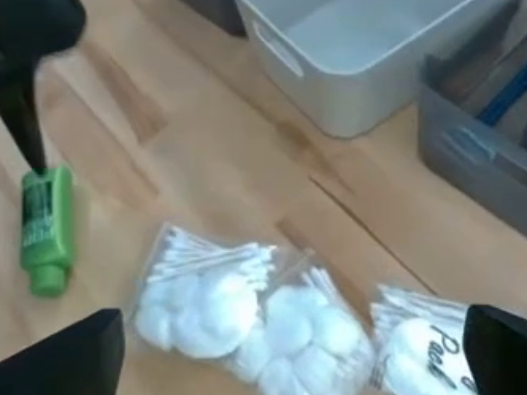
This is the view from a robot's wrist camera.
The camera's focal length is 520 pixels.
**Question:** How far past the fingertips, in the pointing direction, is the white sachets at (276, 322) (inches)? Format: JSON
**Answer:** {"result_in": 7.3}

